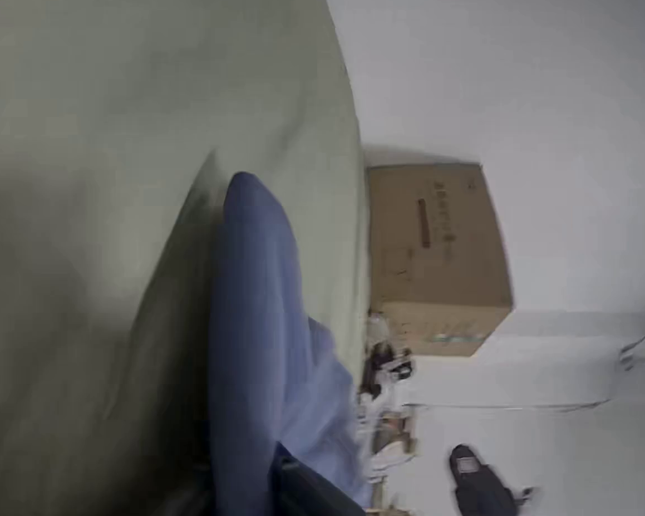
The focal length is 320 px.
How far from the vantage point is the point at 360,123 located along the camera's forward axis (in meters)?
1.099

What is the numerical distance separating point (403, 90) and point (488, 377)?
317.1 cm

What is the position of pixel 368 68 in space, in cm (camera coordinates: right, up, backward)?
(17.2, 59.9, -90.9)

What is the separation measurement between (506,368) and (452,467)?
3517mm

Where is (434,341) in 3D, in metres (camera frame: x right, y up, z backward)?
(0.448, -0.304, -1.173)

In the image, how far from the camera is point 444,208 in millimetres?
1117

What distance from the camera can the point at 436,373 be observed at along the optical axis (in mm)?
3150

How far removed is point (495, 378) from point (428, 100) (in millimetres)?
3132

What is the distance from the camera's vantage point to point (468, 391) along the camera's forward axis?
3041 mm

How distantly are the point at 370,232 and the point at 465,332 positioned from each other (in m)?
0.493

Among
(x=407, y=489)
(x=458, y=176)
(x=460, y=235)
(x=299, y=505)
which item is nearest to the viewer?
(x=299, y=505)

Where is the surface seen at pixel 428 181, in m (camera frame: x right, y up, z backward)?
(0.417, 0.303, -1.199)

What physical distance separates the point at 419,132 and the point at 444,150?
0.137 m

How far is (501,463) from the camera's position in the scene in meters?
2.503

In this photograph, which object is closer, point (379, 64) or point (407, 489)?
point (379, 64)

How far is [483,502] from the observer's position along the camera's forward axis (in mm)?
233

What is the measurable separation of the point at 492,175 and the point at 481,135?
0.723 feet

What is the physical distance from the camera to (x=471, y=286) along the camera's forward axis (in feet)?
3.096

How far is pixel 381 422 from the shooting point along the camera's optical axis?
91.6 cm

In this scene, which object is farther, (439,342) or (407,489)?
(407,489)

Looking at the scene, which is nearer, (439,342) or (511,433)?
(439,342)

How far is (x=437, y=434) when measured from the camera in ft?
9.184

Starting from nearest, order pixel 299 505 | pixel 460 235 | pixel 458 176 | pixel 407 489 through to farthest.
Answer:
1. pixel 299 505
2. pixel 460 235
3. pixel 458 176
4. pixel 407 489
